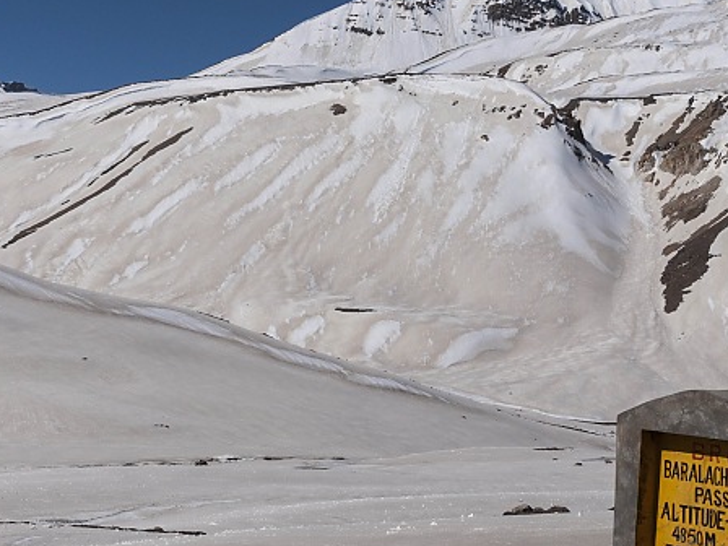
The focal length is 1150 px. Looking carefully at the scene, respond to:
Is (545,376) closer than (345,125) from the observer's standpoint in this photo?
Yes

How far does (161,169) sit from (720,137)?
35.1 meters

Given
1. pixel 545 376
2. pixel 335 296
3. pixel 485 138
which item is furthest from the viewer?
pixel 485 138

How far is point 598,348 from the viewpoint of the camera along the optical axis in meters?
54.0

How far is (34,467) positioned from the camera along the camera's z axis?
2452cm

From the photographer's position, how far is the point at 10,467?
2448cm

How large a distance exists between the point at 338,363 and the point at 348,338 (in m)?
14.9

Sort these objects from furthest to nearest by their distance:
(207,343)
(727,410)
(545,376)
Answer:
(545,376) > (207,343) > (727,410)

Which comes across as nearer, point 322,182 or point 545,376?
point 545,376

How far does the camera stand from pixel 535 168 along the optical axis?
226 ft

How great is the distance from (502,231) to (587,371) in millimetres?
15438

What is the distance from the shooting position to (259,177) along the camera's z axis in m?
71.0

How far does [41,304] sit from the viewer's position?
3755 cm

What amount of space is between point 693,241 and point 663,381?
15739 millimetres

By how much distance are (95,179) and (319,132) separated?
51.2ft

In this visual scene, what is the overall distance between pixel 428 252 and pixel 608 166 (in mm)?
18379

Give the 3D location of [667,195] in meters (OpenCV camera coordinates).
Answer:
(18.58, -4.73, 70.81)

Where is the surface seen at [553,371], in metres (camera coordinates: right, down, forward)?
(8.36, 4.34, 50.85)

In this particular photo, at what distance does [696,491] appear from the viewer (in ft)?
28.6

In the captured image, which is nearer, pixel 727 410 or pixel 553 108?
pixel 727 410

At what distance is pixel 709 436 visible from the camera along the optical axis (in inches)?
337

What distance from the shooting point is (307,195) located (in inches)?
2706

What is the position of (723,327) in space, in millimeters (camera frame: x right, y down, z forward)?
(17402, 2631, 55662)
